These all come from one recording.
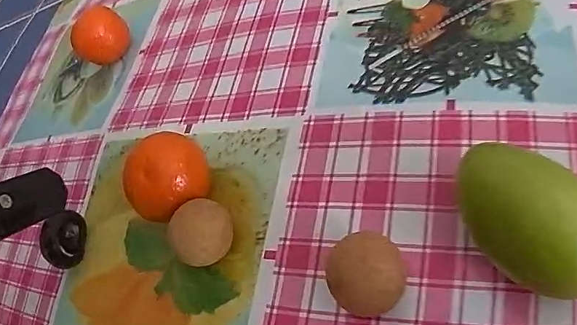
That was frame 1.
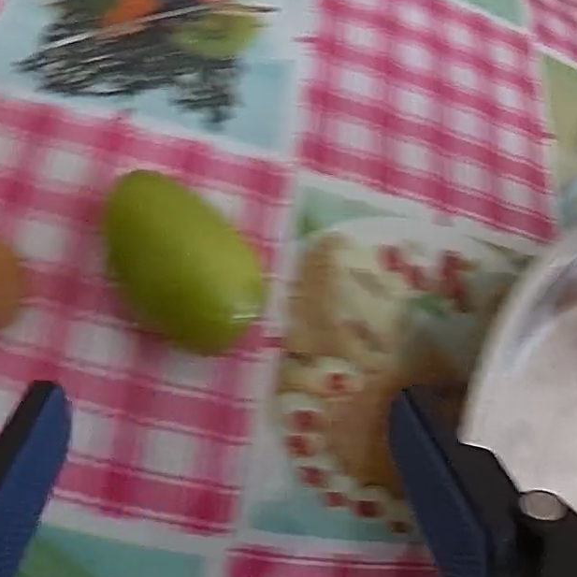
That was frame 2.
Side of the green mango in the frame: left.
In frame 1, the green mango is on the right.
